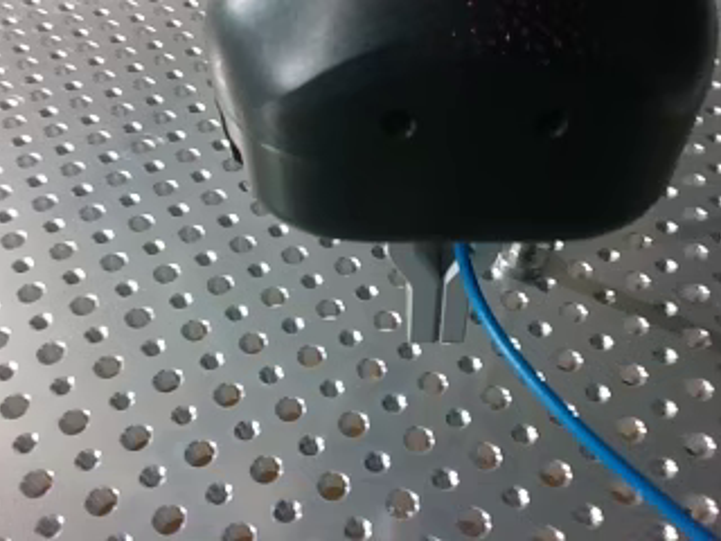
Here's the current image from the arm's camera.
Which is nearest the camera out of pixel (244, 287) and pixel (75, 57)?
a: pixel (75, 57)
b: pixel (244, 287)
b: pixel (244, 287)
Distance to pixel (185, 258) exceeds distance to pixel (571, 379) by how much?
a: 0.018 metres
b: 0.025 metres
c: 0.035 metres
c: 0.035 metres
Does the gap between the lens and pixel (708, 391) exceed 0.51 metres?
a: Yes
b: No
b: No
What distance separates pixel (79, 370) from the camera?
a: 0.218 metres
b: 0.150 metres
a: 0.218 metres
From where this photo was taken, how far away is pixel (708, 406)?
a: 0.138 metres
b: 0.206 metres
b: 0.206 metres
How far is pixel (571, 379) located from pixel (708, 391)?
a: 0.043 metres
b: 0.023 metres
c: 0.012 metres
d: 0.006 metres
a: 0.043 metres
